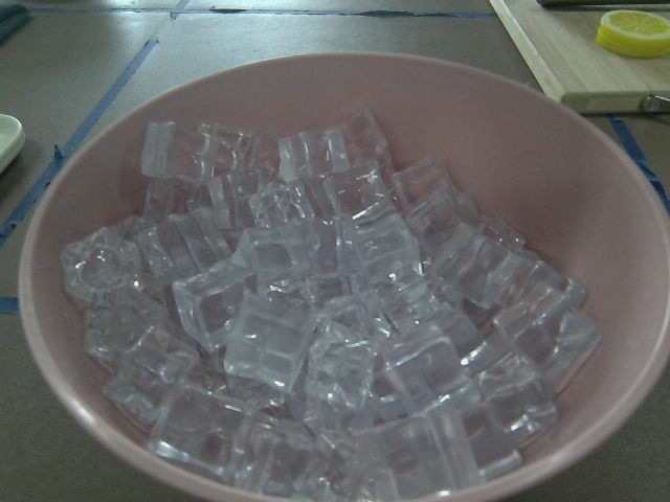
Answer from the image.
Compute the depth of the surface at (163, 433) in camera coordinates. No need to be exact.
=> 0.13 metres
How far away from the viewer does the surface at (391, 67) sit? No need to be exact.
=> 0.23 metres
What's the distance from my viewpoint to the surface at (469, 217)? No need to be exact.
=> 0.22 metres
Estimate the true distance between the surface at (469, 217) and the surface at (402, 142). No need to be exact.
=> 0.05 metres
